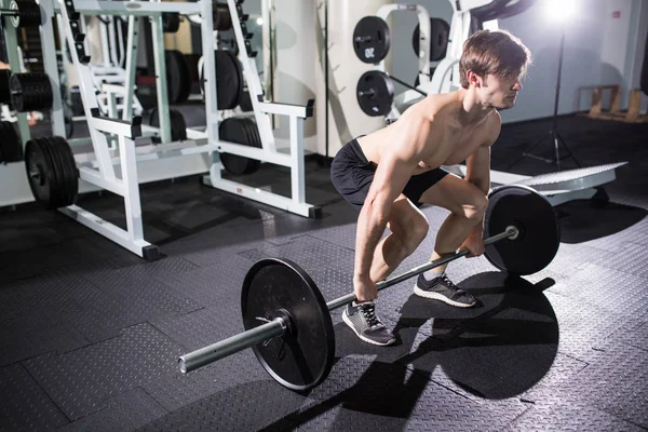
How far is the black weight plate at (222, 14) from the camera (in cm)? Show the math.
Edge pixels: (221, 2), (223, 31)
True size ≈ 22.0 cm
Size in the image = √((223 − 221)² + (31 − 2)²) = 29 px
Focal length ≈ 570 px
Distance from the camera = focal length × true size ÷ size in the image = 570 × 22.0 ÷ 29 = 432.4 cm
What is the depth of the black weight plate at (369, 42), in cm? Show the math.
Edge pixels: (371, 15), (371, 63)
True size ≈ 35.1 cm
Size in the image = 63 − 15 = 48 px
Distance from the camera = focal length × true size ÷ size in the image = 570 × 35.1 ÷ 48 = 416.8 cm
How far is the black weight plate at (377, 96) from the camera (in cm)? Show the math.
Edge pixels: (375, 70), (375, 116)
True size ≈ 34.9 cm
Size in the image = 116 − 70 = 46 px
Distance from the camera = focal length × true size ÷ size in the image = 570 × 34.9 ÷ 46 = 432.5 cm
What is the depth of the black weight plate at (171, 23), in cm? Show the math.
Edge pixels: (171, 12), (171, 33)
True size ≈ 19.1 cm
Size in the image = 33 − 12 = 21 px
Distance from the camera = focal length × true size ÷ size in the image = 570 × 19.1 ÷ 21 = 518.4 cm
